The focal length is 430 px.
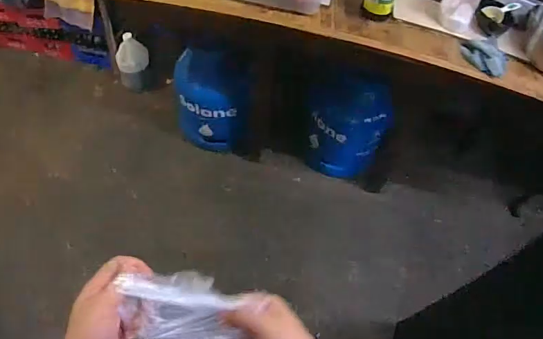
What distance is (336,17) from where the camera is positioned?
1.111 metres

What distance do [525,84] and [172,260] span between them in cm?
131.8

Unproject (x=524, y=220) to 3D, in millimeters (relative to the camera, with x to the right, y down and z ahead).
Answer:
(899, 195, 1303)

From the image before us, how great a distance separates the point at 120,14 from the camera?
1.618 meters

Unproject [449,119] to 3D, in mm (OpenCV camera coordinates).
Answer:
(637, -164, 1414)

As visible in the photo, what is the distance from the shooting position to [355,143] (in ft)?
4.951

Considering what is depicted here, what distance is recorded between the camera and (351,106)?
4.917ft

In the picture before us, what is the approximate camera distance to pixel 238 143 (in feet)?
5.399

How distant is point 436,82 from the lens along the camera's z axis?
1398mm

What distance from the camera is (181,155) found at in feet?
5.699

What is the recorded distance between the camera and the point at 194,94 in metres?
1.581

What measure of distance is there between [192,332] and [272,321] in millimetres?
86

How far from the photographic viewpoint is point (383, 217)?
58.89 inches

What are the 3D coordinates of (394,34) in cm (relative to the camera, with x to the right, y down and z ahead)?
(34.8, -35.8, 109.3)
